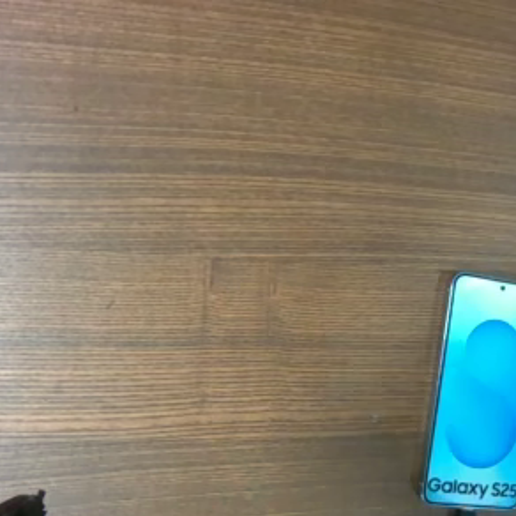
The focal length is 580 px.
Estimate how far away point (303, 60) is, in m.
0.336
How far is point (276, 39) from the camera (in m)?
0.332
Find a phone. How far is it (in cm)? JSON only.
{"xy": [479, 426], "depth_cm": 36.4}
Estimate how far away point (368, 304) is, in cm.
35.0
